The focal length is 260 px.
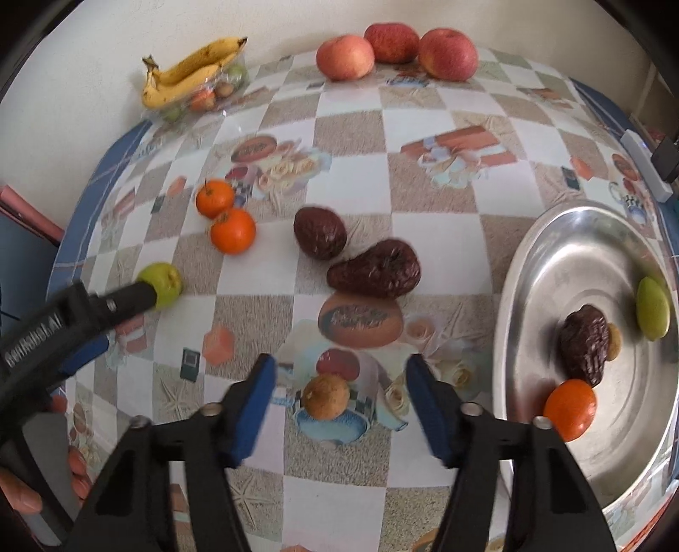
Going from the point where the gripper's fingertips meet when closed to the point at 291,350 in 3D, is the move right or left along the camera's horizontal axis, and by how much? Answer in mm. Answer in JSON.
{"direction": "left", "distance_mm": 32}

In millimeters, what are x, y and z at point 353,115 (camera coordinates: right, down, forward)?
(14, -174, 214)

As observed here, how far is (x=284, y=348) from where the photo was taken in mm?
165

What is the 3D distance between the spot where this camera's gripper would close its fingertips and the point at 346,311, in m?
0.043

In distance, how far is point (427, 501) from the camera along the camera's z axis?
0.380 ft

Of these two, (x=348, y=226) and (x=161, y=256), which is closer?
(x=348, y=226)

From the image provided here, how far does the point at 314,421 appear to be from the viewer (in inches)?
5.77

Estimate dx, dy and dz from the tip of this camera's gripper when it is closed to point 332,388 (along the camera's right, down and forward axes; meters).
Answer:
(-0.004, 0.014, 0.001)

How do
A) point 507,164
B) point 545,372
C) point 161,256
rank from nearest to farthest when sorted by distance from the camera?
1. point 545,372
2. point 507,164
3. point 161,256

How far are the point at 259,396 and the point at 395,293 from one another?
0.089 meters

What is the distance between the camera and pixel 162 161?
274mm

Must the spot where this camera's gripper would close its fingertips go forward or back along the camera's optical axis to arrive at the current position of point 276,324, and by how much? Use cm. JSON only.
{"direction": "forward", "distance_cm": 4.2}

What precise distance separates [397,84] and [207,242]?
0.884 feet

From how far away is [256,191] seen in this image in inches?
8.38

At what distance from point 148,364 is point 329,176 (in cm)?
23.0

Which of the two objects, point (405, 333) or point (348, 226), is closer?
point (405, 333)

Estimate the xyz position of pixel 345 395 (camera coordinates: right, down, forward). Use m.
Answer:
(0.004, 0.055, 0.132)

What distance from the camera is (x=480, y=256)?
15.8cm

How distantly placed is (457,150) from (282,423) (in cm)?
24.9

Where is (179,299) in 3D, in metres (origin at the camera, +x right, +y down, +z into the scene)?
(-0.137, 0.006, 0.195)

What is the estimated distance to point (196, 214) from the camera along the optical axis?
0.222m

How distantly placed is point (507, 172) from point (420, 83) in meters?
0.159

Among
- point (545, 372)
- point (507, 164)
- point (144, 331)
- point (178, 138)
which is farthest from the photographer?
point (178, 138)

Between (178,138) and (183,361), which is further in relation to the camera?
(178,138)

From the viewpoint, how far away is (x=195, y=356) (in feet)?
0.575

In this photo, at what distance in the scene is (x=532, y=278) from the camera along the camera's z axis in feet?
0.453

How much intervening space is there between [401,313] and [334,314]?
43mm
